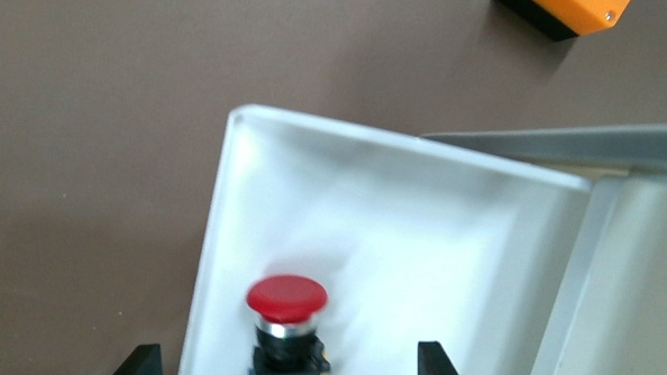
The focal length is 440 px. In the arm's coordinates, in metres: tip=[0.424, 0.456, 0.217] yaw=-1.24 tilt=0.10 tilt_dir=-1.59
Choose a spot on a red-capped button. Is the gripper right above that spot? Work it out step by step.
Red-capped button: at (284, 298)
Where the gripper would land: (286, 309)
Gap right in the picture: about -0.001 m
Gap up in the picture: about 0.003 m
Picture right, in the arm's axes = (cos(yaw), sin(yaw)) = (cos(-1.24), sin(-1.24)) = (0.325, -0.946)
Picture up, in the arm's axes = (-sin(yaw), cos(yaw)) = (0.946, 0.325)
Move = gap right * picture right + gap up * picture up = -0.001 * (0.325, -0.946) + 0.003 * (0.946, 0.325) = (0.003, 0.002) m
Goal = tip + move = (0.424, 0.456) + (0.003, 0.002) = (0.427, 0.458) m
Distance to move = sqrt(0.003^2 + 0.002^2) = 0.004 m
Lined up (within 0.02 m)? 0.004 < 0.02, so yes
